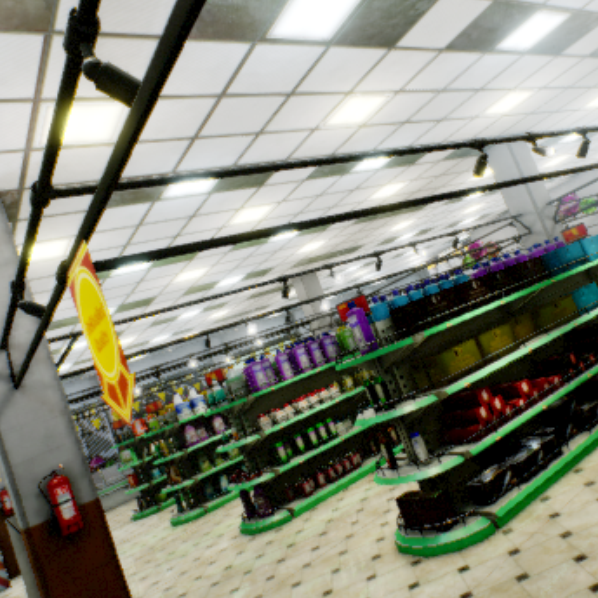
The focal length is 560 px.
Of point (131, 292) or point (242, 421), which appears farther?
point (131, 292)

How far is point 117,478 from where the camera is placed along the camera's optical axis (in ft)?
65.4

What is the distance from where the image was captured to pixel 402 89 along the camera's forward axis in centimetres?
731

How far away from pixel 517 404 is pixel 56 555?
4.84m

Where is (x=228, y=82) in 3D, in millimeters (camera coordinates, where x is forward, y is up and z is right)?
(5728, 2224, -688)

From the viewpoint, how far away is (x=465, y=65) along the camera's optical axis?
7228mm

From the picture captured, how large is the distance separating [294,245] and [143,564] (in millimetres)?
7911

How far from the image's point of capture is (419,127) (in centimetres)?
902

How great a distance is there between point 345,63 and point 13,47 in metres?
3.29

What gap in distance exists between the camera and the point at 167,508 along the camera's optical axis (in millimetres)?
14434

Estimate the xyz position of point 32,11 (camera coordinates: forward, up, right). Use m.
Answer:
(4.01, 2.00, -1.82)

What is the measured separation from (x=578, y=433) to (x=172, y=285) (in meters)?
10.2

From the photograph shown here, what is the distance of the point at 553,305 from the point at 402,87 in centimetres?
346

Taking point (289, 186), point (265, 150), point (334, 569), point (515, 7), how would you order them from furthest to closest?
point (289, 186) → point (265, 150) → point (515, 7) → point (334, 569)

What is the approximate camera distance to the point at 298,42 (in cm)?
543

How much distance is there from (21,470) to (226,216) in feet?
17.9

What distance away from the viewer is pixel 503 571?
4.25 metres

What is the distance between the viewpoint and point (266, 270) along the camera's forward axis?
641 inches

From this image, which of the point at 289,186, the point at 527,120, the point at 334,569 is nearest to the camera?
the point at 334,569

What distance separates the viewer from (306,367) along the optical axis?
9278mm

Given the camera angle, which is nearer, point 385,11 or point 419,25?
point 385,11

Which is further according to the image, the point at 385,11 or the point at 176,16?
the point at 385,11

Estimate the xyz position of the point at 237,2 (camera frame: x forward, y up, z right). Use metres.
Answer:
(4.58, 2.44, -0.48)
